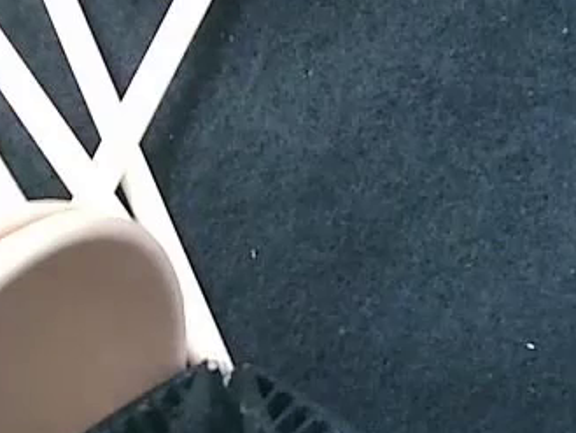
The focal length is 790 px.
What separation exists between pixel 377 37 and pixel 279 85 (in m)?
0.02

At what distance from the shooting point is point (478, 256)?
0.15 m

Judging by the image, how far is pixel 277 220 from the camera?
15.5 cm

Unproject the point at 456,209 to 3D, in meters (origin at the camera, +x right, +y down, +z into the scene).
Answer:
(0.032, -0.001, 0.152)

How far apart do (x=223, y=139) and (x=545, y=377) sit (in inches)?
2.99

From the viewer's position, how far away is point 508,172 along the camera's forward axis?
5.96 inches

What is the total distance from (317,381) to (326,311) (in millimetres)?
14

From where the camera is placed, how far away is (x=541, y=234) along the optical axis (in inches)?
5.88

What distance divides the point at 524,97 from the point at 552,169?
0.57 inches

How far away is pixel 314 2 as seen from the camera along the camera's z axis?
0.519 feet

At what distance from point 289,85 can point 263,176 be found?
0.02 meters

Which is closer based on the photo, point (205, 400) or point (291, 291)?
point (205, 400)

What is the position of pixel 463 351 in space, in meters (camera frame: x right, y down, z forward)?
(0.033, 0.025, 0.149)

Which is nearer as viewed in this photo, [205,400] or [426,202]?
[205,400]

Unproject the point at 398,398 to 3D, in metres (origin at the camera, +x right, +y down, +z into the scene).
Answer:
(0.021, 0.035, 0.149)

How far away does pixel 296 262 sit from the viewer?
0.505ft

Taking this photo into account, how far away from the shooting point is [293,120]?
15.7 centimetres

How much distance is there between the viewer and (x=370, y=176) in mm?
154

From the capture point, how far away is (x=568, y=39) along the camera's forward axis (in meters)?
0.15
